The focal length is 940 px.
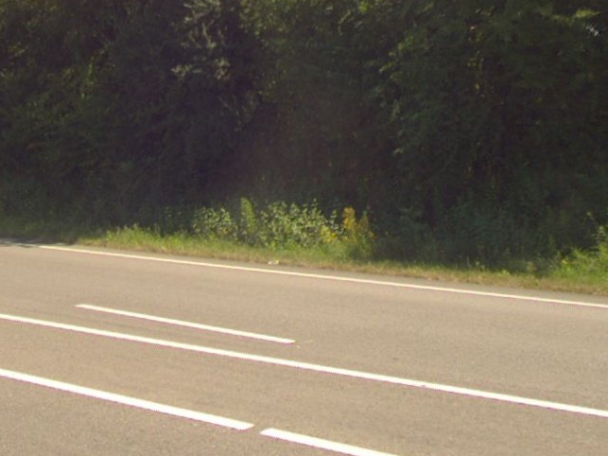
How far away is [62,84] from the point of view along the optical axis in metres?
25.5

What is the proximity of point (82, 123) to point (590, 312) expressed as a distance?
17.4 metres

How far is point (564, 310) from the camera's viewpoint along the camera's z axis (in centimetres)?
995

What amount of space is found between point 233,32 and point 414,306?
12656 mm

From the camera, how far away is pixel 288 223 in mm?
17463

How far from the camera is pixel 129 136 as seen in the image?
23.3 meters

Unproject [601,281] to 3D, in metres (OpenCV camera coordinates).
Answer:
(3.59, 0.60, 12.40)

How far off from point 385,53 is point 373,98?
228cm

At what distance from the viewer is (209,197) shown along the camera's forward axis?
21.2m

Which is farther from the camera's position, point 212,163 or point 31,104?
point 31,104

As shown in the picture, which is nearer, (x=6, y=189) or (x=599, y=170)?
(x=599, y=170)

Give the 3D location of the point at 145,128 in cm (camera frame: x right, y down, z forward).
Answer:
(-394, -239, 2296)

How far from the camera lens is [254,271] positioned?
13.1m

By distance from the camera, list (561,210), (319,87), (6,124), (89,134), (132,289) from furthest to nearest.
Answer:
(6,124) → (89,134) → (319,87) → (561,210) → (132,289)

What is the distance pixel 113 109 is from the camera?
2419 cm

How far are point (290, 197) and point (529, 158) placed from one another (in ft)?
17.0

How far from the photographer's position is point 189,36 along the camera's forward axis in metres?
21.4

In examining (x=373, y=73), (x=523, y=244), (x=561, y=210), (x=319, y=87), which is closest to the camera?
(x=523, y=244)

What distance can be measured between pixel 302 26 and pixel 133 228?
626 centimetres

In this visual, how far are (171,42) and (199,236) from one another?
4.72 meters

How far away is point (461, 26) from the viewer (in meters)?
15.4

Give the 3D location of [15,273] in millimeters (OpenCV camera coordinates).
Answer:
(-3992, 638, 12745)

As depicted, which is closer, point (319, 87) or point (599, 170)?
point (599, 170)
